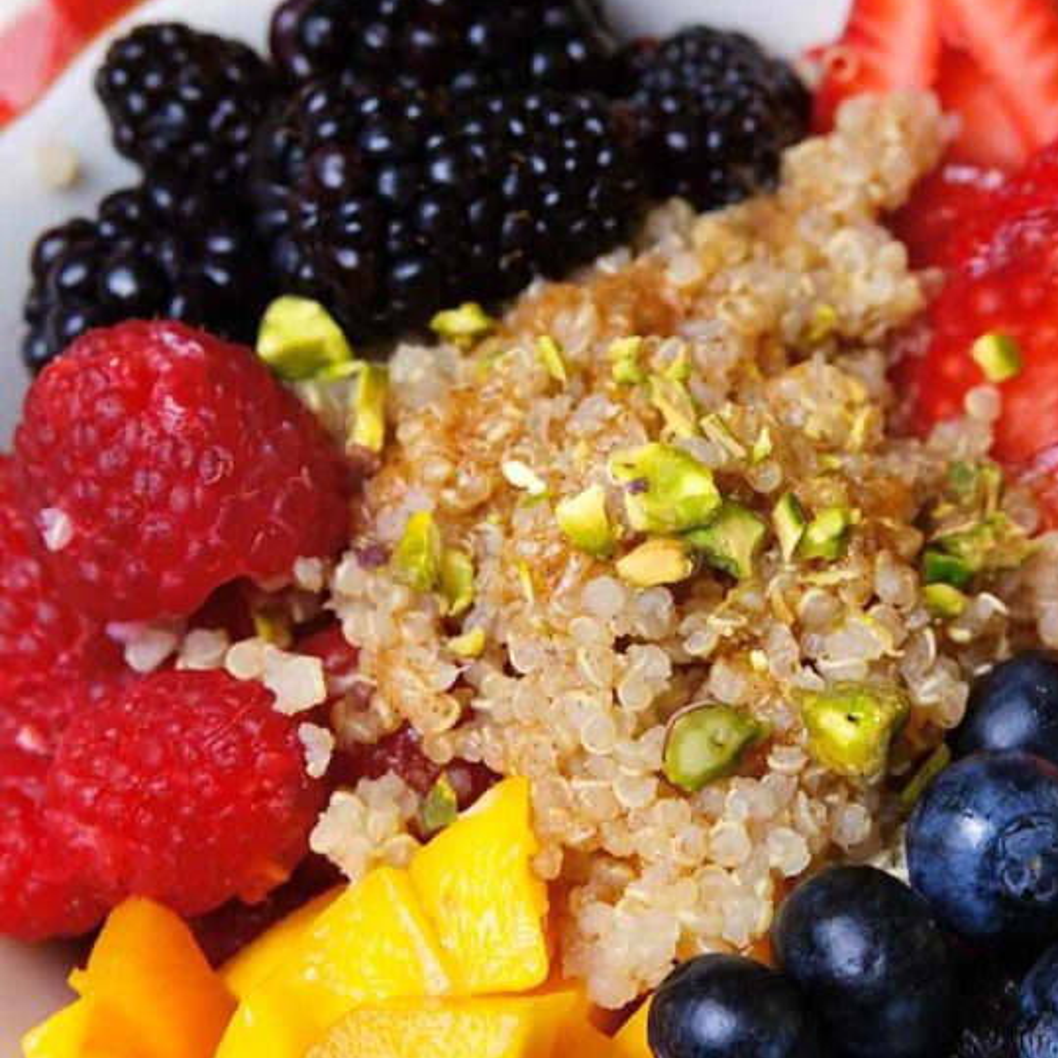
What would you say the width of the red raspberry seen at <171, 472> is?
~2.2 cm

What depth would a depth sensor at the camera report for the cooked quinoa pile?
~22.0 cm

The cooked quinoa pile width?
~6.0 cm

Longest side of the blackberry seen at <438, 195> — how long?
~3.1 cm

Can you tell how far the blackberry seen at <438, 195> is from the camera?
~23.1 cm

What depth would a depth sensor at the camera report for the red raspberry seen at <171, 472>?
~22.0 cm

